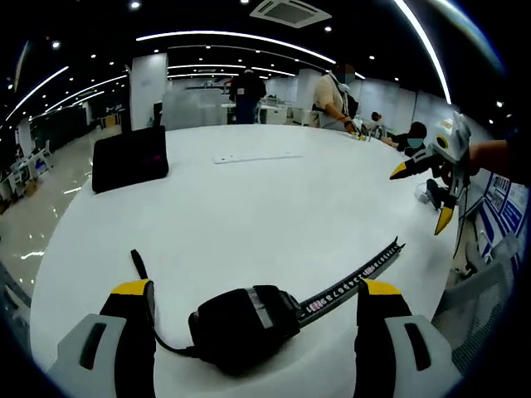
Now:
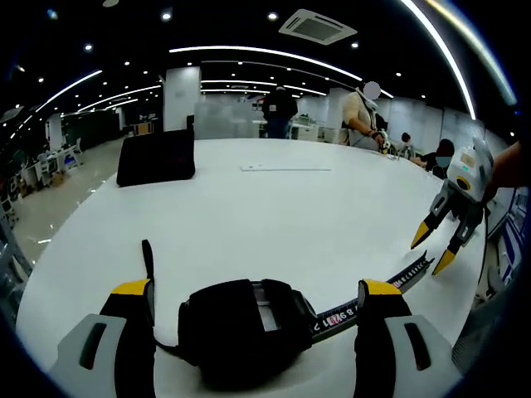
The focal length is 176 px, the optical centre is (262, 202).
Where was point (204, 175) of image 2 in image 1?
[179, 171]
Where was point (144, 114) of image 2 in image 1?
[111, 105]
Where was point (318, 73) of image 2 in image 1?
[288, 55]
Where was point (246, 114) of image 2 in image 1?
[215, 99]
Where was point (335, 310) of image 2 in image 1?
[316, 297]
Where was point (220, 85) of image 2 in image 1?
[187, 70]
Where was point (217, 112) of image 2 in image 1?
[185, 98]
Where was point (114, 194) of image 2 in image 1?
[93, 201]
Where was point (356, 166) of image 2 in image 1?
[327, 150]
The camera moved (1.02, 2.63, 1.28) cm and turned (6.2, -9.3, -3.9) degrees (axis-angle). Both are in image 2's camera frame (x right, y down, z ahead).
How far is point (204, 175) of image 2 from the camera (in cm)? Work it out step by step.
Match in image 1: (179, 171)
Lens distortion: too large to triangulate
Estimated depth ≈ 45.7 cm
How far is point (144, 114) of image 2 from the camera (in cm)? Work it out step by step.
Match in image 1: (111, 105)
Lens distortion: too large to triangulate
Estimated depth ≈ 382.1 cm
